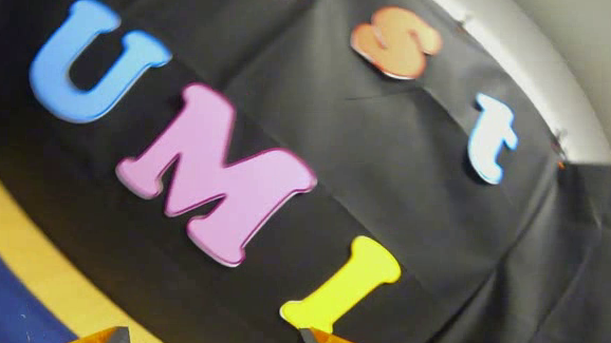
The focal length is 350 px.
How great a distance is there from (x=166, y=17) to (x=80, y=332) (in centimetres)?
83.9

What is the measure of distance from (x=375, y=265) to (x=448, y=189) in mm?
266

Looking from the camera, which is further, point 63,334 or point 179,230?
point 179,230

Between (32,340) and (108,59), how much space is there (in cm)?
71.0

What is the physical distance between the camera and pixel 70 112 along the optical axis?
643 millimetres

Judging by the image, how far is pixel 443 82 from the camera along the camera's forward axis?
78.7 centimetres

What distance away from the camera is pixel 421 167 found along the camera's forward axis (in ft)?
2.465

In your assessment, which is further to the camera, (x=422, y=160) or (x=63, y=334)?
(x=422, y=160)

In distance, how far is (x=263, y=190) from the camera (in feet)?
2.268

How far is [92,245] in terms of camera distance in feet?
2.216

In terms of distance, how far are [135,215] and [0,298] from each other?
0.367 meters

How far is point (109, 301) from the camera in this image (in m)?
0.700

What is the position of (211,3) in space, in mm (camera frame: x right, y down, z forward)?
(-198, -464, 701)

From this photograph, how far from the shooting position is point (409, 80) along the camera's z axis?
30.42 inches

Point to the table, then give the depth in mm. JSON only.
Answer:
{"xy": [66, 287], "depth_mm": 603}

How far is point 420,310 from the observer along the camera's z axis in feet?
2.413

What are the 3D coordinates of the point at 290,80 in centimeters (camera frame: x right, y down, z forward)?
(-2.6, -22.4, 71.6)

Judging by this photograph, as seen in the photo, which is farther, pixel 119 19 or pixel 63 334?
pixel 119 19
